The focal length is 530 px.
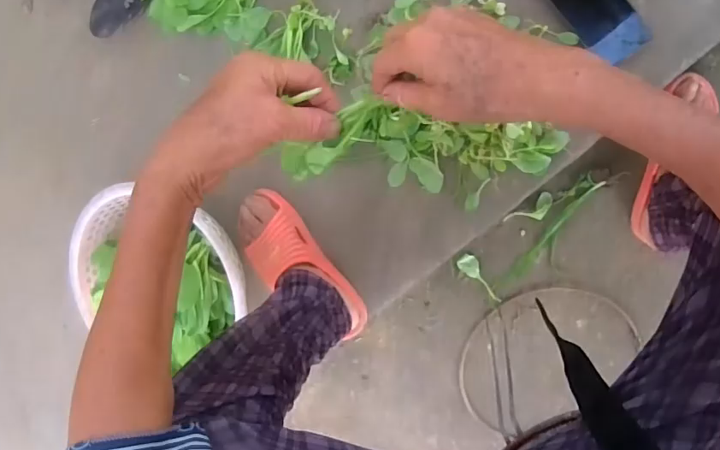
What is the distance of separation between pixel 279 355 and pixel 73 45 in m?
0.594

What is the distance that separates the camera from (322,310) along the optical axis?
0.605 meters

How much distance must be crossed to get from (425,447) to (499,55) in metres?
0.688

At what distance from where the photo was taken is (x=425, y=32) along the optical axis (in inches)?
10.86

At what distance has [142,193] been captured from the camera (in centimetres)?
27.0

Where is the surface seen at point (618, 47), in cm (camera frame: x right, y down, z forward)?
(28.4, -20.6, 51.3)

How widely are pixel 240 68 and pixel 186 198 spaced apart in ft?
0.264

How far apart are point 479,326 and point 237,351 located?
1.165 ft

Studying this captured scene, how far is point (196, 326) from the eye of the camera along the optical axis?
631 mm

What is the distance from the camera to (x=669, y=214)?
0.512m

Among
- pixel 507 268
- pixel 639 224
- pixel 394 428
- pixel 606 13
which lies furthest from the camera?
pixel 394 428

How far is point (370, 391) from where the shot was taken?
2.539 feet

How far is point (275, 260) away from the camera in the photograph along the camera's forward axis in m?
0.633

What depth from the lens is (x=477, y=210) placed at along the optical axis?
0.611 m

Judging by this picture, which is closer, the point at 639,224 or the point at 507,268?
the point at 639,224

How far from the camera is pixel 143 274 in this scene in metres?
0.272

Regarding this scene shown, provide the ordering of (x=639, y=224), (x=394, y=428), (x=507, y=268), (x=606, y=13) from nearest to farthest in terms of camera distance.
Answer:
(x=606, y=13)
(x=639, y=224)
(x=507, y=268)
(x=394, y=428)

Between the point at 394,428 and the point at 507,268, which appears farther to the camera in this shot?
the point at 394,428

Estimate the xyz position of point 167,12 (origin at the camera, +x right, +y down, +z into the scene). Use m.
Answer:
(-0.243, -0.275, 0.598)

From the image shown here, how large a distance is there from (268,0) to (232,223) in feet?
0.969

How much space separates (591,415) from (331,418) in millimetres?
543

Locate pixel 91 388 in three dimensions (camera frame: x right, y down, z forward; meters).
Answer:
(-0.150, 0.086, 0.254)
